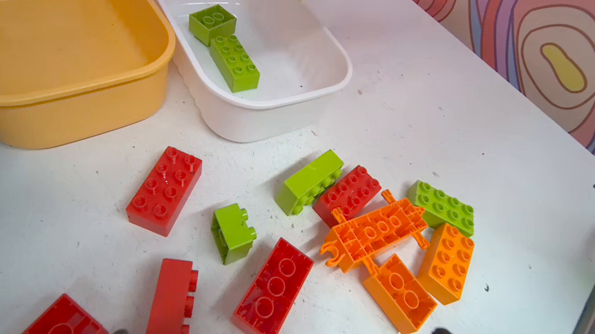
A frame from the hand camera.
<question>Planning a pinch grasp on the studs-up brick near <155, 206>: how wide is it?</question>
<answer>3.4 cm</answer>
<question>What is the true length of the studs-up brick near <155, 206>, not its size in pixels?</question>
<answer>6.6 cm</answer>
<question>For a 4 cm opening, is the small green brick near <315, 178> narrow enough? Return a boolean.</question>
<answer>true</answer>
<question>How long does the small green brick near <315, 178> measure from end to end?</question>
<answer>7.1 cm</answer>
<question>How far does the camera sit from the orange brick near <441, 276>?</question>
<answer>25.7 cm</answer>
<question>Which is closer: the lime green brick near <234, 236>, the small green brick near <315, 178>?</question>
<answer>the lime green brick</answer>
